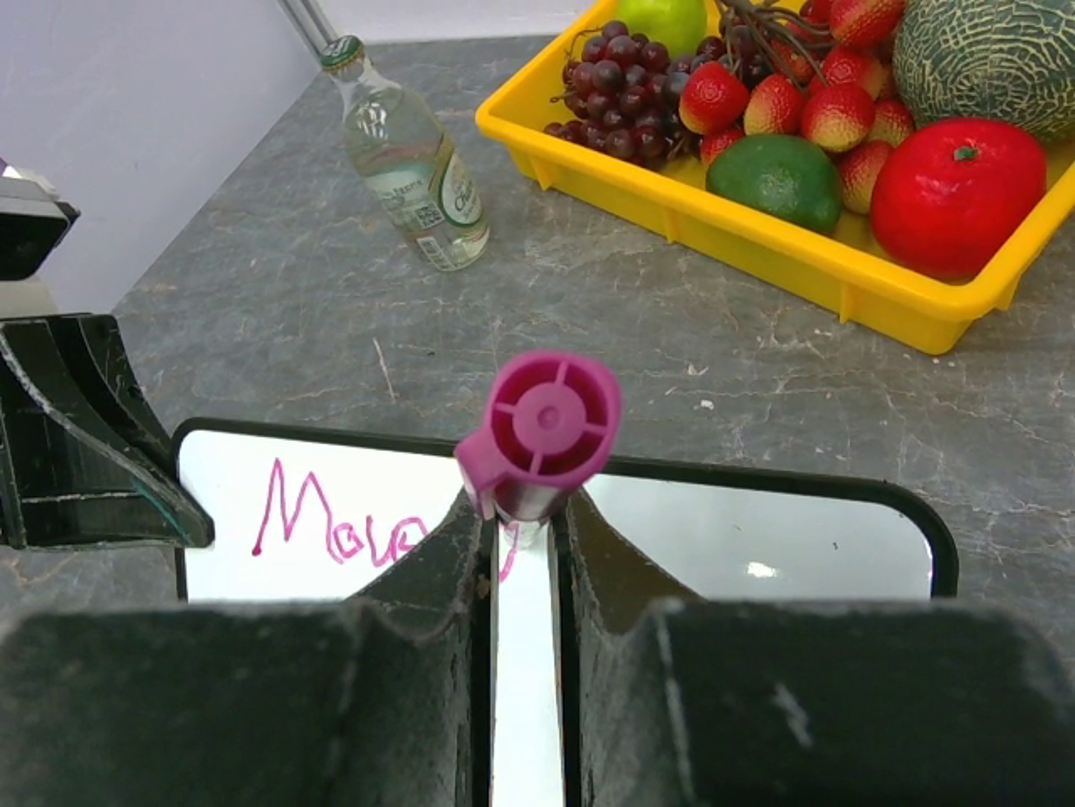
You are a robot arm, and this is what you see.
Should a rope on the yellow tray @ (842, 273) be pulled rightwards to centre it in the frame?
no
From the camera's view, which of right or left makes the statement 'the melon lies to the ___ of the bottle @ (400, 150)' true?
right
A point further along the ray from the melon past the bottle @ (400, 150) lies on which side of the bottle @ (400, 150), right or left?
left
